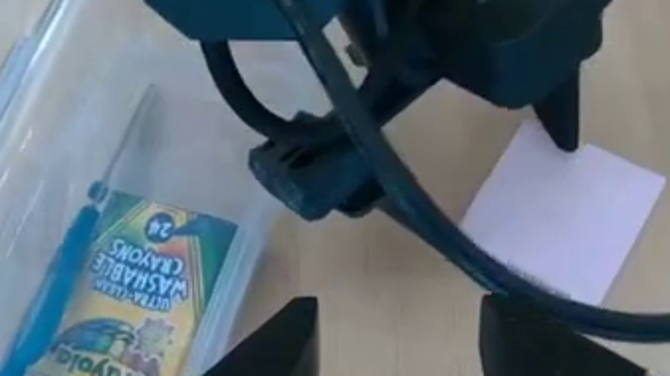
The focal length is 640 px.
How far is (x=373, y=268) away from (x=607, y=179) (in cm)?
12.8

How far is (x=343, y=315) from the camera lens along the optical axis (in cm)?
32.4

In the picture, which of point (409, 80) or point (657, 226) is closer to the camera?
point (409, 80)

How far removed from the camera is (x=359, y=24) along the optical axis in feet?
0.751

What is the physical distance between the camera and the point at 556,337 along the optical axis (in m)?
0.086

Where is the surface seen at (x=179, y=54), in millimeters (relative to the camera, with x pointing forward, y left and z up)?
(413, 98, 84)

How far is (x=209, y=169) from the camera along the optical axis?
1.227 ft

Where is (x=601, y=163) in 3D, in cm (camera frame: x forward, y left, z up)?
(33.0, -13.7, 1.3)

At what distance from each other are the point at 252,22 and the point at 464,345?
19.2 centimetres

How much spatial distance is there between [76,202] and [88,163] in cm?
2.6

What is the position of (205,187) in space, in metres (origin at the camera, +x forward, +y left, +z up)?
(0.369, 0.074, 0.000)

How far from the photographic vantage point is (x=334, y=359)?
12.43 inches

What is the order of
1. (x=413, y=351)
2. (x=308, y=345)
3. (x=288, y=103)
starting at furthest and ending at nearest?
(x=288, y=103) → (x=413, y=351) → (x=308, y=345)

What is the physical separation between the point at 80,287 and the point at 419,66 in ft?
0.715

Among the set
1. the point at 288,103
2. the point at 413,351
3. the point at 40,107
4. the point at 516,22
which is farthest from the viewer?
the point at 40,107

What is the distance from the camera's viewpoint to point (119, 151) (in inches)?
15.38

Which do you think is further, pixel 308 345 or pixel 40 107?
pixel 40 107

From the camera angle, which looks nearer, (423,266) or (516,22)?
(516,22)

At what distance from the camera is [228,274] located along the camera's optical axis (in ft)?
1.025

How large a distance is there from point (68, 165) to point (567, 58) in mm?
301

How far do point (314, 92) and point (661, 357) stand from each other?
229 mm

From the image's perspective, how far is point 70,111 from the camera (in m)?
0.411

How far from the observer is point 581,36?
210 mm
